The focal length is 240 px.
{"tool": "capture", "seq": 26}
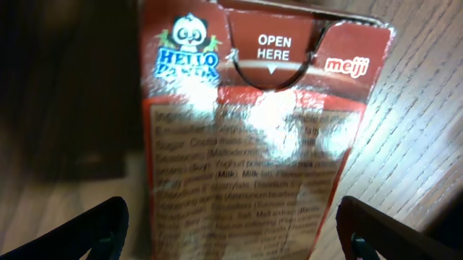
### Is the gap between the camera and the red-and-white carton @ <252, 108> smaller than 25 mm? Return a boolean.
False

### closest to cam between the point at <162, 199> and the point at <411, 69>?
point at <162, 199>

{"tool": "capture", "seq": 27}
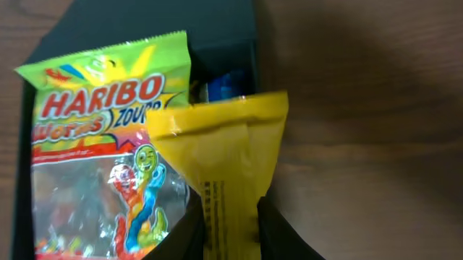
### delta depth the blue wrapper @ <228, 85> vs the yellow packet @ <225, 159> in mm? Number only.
118

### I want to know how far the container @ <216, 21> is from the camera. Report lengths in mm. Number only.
192

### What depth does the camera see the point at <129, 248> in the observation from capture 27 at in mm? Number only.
146

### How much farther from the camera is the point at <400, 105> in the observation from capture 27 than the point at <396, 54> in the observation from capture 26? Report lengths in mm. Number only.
127

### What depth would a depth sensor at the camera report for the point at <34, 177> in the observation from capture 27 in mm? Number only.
165

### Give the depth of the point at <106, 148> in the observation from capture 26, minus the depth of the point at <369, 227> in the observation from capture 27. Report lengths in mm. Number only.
-105

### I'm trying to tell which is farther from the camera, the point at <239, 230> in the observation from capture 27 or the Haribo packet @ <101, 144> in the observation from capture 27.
Haribo packet @ <101, 144> in the observation from capture 27

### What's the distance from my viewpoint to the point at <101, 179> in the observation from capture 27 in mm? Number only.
158

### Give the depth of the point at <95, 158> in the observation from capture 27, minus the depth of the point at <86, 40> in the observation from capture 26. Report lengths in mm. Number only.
72

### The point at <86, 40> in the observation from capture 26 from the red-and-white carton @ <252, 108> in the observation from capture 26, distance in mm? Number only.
75

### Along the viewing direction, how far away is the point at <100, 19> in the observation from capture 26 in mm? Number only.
86

